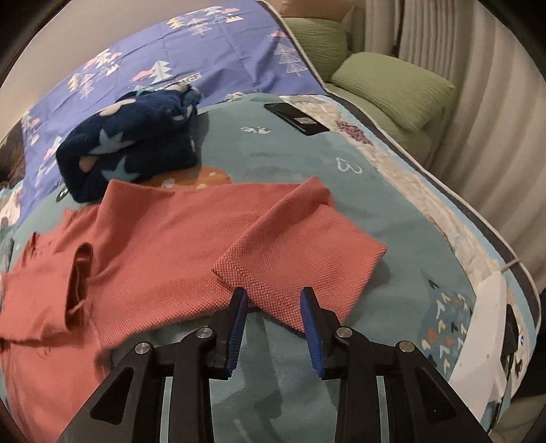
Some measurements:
**Where along the depth axis is the spot at <171, 259>, counting from the camera? A rough figure will do.**
141 mm.

**From the camera's point of view, which is nearer: the spot at <167, 168> or the spot at <299, 357>?**
The spot at <299, 357>.

**which is deeper the spot at <346, 273> or the spot at <167, 402>**
The spot at <346, 273>.

**What depth would a depth sensor at the camera report for the spot at <110, 355>? A rough figure will do.**
97 mm.

**Is the spot at <164, 219> less than 200 mm out from the lens? Write 1 for yes and 0 for no.**
1

**How far is the spot at <171, 259> away from the spot at <167, 168>? A rough figure will do.**
126 mm.

